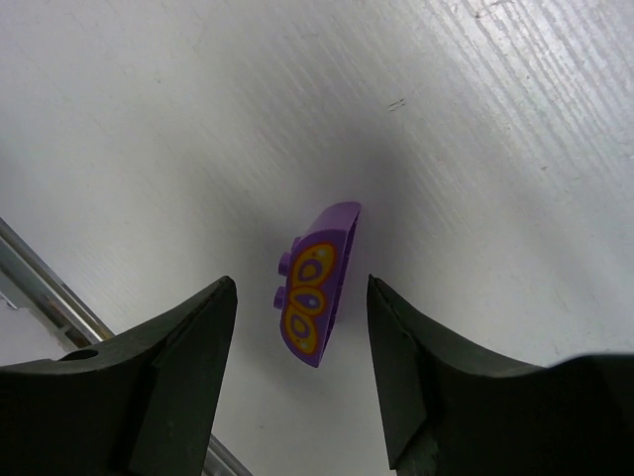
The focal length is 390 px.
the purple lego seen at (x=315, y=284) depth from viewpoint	14.2 cm
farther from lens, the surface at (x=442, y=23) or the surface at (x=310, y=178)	the surface at (x=310, y=178)
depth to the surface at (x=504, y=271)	15.5 cm
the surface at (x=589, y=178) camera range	13.5 cm
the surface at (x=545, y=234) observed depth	14.6 cm
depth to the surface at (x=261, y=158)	16.2 cm
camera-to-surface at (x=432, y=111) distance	13.9 cm
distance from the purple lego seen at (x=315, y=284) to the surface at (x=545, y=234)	8.9 cm
